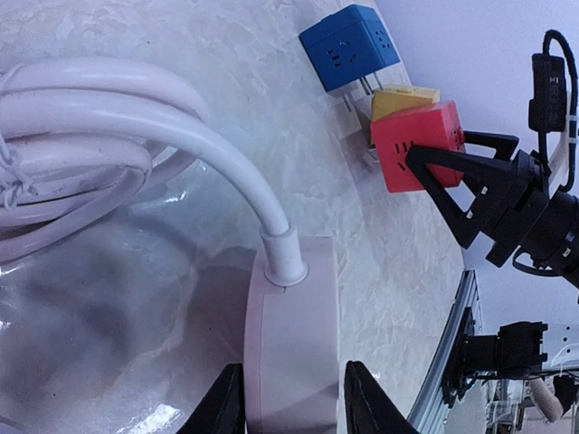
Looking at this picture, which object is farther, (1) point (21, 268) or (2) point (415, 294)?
(2) point (415, 294)

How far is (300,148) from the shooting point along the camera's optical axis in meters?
0.223

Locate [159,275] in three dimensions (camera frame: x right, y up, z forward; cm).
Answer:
(-5.8, -2.6, 13.3)

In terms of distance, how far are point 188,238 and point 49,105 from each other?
0.113m

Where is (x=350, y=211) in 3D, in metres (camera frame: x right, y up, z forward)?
(0.049, 0.006, 0.259)

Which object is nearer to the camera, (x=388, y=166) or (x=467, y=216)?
(x=467, y=216)

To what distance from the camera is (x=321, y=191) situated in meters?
0.234

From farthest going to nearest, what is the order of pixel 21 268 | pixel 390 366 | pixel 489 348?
pixel 489 348, pixel 390 366, pixel 21 268

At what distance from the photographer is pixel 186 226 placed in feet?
0.486

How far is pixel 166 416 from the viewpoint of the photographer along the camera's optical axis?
0.392 feet

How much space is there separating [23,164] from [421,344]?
1.303 feet

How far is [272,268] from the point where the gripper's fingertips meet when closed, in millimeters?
36

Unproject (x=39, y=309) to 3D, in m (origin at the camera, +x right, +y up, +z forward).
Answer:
(-0.095, -0.035, 0.091)

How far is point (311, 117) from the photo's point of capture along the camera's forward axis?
0.791ft

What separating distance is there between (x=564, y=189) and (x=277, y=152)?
0.687ft

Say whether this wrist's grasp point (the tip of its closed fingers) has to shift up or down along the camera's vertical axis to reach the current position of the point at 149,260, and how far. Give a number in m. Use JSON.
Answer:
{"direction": "up", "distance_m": 0.032}

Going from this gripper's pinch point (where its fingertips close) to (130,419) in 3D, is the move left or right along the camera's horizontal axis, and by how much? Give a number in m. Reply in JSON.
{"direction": "left", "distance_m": 0.070}

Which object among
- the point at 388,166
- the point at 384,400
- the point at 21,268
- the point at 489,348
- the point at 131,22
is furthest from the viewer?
the point at 489,348

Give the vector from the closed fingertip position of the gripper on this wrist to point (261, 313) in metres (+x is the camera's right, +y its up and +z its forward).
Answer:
(-0.010, 0.022, 0.000)

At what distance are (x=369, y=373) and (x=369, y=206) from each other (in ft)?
0.712

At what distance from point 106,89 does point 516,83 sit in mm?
618

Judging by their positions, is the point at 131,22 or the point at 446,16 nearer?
the point at 131,22

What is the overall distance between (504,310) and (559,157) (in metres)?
0.608

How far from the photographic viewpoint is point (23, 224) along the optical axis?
0.294 feet

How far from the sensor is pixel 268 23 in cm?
22.1

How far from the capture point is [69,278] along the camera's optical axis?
103mm

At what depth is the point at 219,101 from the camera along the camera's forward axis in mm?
174
